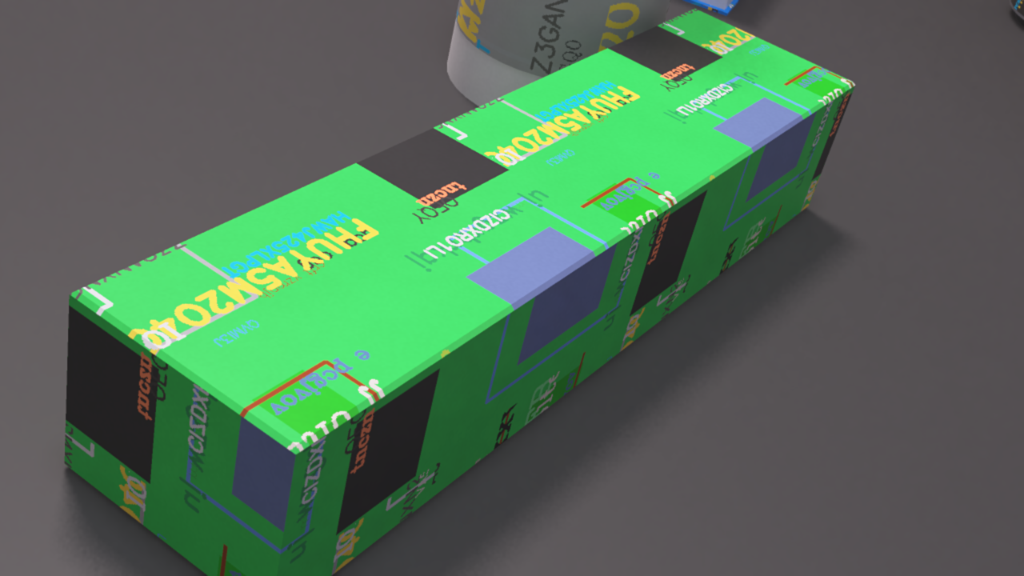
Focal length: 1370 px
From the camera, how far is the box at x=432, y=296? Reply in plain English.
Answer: It's about 22.9cm away.
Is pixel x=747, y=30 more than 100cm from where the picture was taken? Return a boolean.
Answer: false
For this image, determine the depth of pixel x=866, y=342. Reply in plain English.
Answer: Roughly 31.4cm from the viewpoint.
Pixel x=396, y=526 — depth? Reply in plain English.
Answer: Roughly 23.6cm from the viewpoint.
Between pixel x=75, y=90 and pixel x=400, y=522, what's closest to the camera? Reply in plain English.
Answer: Pixel x=400, y=522 is closer to the camera.
